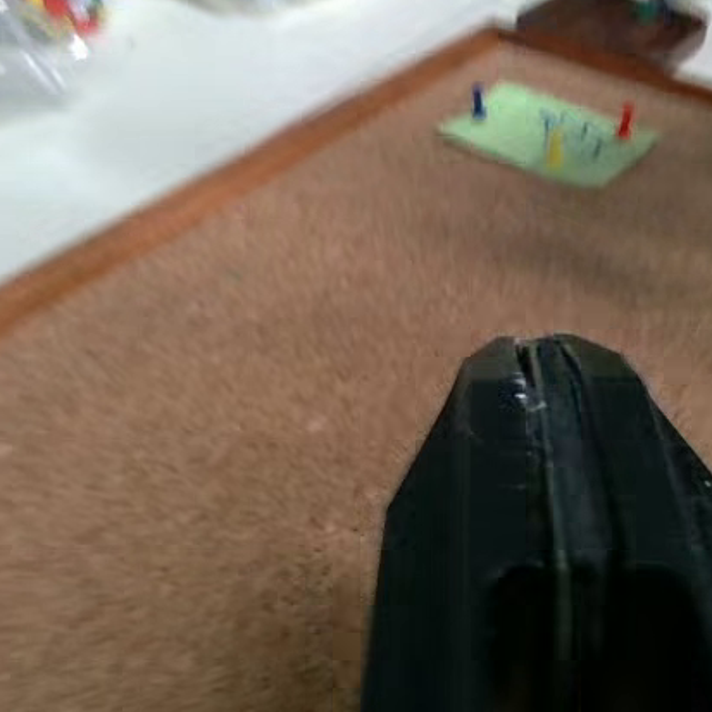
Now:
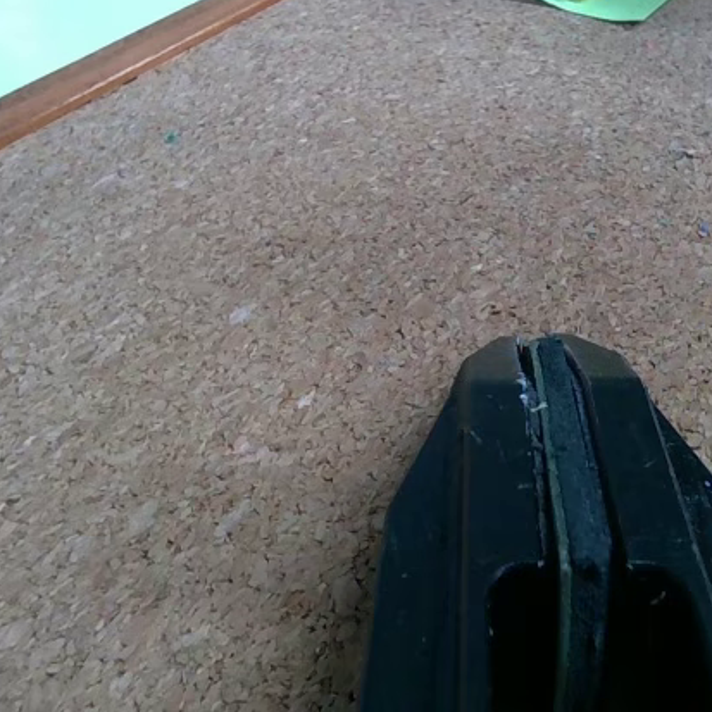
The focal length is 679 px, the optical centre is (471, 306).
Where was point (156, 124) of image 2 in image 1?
[224, 263]
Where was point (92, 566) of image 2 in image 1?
[230, 611]
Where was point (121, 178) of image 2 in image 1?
[202, 308]
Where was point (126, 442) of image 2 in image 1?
[242, 521]
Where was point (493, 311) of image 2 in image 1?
hidden
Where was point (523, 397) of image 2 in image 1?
on the gripper
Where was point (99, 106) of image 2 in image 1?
[174, 243]
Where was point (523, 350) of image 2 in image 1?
on the gripper
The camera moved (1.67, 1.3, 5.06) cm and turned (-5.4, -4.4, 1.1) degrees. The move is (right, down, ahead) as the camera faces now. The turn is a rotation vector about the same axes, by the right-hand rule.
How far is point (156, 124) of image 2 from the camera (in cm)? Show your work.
Same point in image 1: (224, 263)
Lens distortion: small
Without the rotation = (224, 263) rotated by (5.4, 4.4, -1.1) degrees = (278, 204)
Disparity in x = 278 - 156 = 122 px
Pixels from centre = 278 - 471 = -193 px
Depth = (focal length · move right - pixels from centre · move ahead) / disparity = (679 · 1.67 - (-193) · 5.06) / 122 = (1133.93 - (-976.58)) / 122 = 2110.51 / 122 = 17.3 cm
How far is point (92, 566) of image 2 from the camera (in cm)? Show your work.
Same point in image 1: (230, 611)
Lens distortion: small
Without the rotation = (230, 611) rotated by (5.4, 4.4, -1.1) degrees = (300, 535)
Disparity in x = 300 - 92 = 208 px
Pixels from centre = 300 - 471 = -171 px
Depth = (focal length · move right - pixels from centre · move ahead) / disparity = (679 · 1.67 - (-171) · 5.06) / 208 = (1133.93 - (-865.26)) / 208 = 1999.19 / 208 = 9.6 cm
